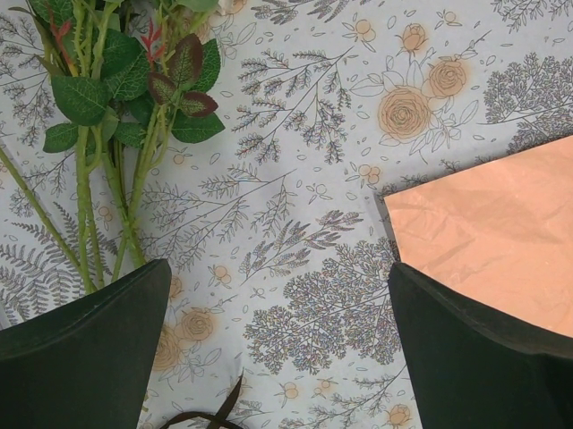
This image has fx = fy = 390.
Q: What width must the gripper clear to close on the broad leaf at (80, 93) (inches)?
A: 1.3 inches.
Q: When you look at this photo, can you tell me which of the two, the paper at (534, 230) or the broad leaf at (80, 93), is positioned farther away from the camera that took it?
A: The paper.
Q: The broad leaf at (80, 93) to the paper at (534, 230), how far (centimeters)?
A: 33.5 centimeters.
